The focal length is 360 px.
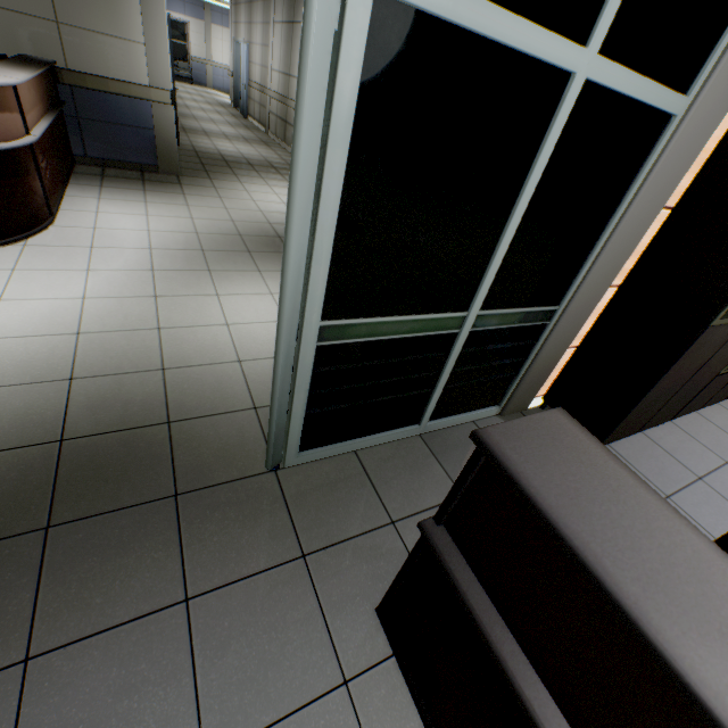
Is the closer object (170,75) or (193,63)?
(170,75)

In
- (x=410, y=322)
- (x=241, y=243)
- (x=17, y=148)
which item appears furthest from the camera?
(x=241, y=243)

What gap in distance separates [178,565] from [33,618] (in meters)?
0.48

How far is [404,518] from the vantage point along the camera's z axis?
1.99 meters

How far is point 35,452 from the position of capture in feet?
6.03

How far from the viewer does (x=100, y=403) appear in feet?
7.06

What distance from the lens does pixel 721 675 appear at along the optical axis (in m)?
0.56

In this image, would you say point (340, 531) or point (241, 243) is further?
point (241, 243)

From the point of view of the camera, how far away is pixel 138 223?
4215 millimetres

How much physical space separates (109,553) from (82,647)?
1.10 ft

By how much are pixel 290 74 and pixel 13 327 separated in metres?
9.66

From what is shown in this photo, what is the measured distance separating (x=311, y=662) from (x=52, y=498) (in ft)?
4.50

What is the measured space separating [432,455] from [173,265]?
3088 mm

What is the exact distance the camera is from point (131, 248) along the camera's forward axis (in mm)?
3713

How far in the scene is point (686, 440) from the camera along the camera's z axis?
10.3ft

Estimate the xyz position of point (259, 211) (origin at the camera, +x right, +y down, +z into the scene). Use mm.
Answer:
(-1566, -2302, 5477)

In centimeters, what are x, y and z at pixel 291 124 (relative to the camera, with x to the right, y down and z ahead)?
(-187, -621, 944)

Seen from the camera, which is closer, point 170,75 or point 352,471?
point 352,471

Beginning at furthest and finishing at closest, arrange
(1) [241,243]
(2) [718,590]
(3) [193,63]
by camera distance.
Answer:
(3) [193,63] → (1) [241,243] → (2) [718,590]

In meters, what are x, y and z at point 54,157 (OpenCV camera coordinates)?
(-3.60, -2.40, 4.23)

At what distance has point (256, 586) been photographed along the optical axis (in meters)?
1.58

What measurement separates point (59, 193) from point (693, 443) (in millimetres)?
7032

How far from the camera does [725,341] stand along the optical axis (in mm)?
2367
